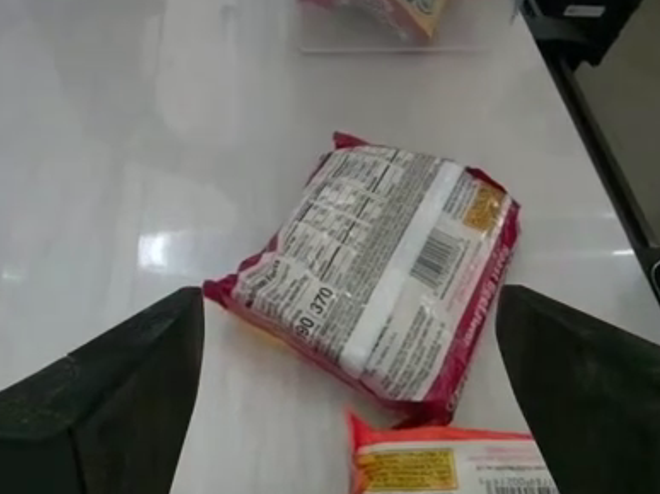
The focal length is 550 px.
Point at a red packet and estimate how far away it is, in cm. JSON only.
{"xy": [377, 275], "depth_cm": 23.6}
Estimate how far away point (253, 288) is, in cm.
23.2
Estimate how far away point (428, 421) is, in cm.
21.9
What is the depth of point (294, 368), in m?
0.246
